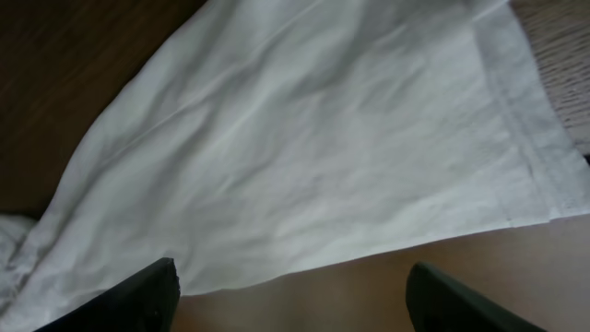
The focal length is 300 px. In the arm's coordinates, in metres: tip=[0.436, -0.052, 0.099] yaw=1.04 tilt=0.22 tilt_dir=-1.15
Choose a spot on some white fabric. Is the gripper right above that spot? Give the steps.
White fabric: at (330, 132)
Where the gripper would land: (315, 124)
Offset right in the picture ≈ 0.009 m
Offset up in the picture ≈ -0.004 m
Picture right, in the arm's axes = (cos(yaw), sin(yaw)) = (cos(1.04), sin(1.04)) = (0.506, 0.862)
Picture up, in the arm's axes = (-sin(yaw), cos(yaw)) = (-0.862, 0.506)
Move = offset right × picture right + offset up × picture up = 0.009 × (0.506, 0.862) + (-0.004) × (-0.862, 0.506) = (0.008, 0.006) m
New position = tip + move = (0.436, -0.052) + (0.008, 0.006) = (0.444, -0.046) m
Length of the move = √(0.008² + 0.006²) = 0.010 m
Lined up (within 0.02 m)? 0.010 < 0.02, so yes
